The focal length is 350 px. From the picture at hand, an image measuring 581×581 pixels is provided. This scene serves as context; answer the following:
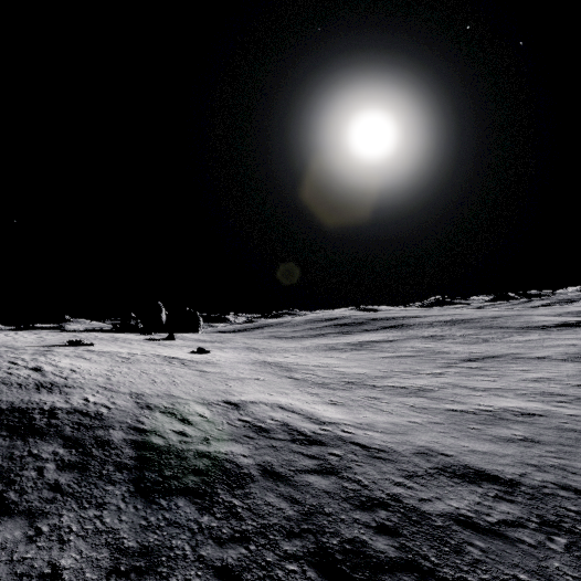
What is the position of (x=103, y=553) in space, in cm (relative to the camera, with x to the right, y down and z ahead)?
(-430, 608, 745)

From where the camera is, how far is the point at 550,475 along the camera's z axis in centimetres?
1174

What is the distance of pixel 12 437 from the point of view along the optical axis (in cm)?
1167

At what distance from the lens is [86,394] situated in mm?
16327

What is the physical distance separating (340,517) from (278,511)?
168 cm

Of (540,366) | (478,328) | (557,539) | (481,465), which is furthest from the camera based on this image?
(478,328)

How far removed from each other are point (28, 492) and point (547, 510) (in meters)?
14.5

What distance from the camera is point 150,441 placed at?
12726 mm

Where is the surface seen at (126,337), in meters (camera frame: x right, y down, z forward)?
(-25.88, 7.68, 53.43)

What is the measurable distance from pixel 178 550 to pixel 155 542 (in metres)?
0.65

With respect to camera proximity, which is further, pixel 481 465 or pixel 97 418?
pixel 97 418

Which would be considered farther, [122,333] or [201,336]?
[201,336]

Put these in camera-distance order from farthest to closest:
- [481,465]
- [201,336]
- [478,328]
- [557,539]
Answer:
[201,336], [478,328], [481,465], [557,539]

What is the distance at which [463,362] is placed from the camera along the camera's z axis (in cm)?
3261

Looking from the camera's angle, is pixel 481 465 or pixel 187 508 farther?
pixel 481 465

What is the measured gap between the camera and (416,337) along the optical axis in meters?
57.2

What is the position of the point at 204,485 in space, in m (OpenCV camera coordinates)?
(-2.66, 6.08, 10.39)

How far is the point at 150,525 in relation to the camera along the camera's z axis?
8.50 metres

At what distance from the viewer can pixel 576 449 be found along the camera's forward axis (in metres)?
13.6

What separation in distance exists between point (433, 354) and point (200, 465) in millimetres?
33607

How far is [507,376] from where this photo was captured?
26.2 m

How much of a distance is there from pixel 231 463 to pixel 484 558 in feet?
24.6

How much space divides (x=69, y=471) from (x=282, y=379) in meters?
16.1
